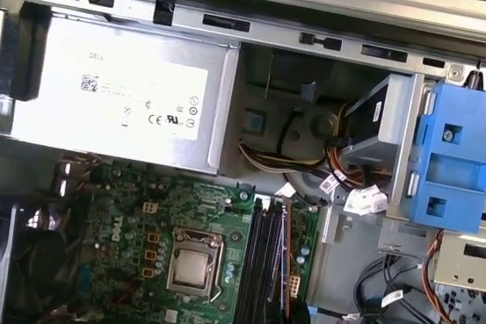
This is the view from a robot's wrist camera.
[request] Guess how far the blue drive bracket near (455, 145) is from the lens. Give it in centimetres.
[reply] About 19.9 centimetres
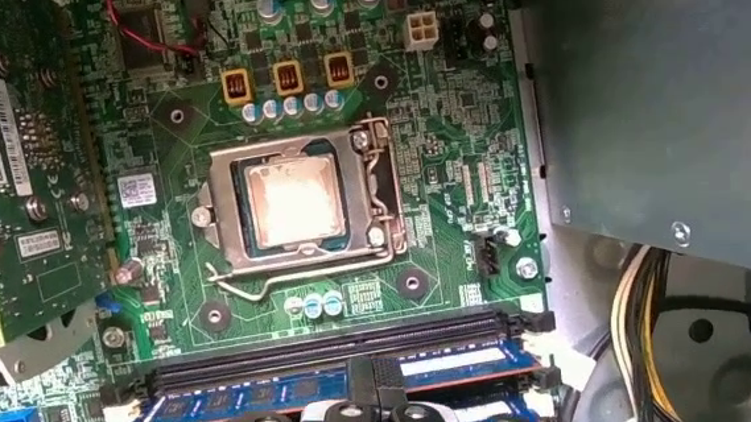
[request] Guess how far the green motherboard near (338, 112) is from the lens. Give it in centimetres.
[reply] About 18.9 centimetres
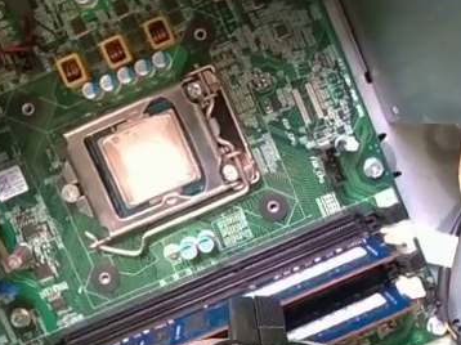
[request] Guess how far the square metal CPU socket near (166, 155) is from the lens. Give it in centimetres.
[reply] About 20.0 centimetres
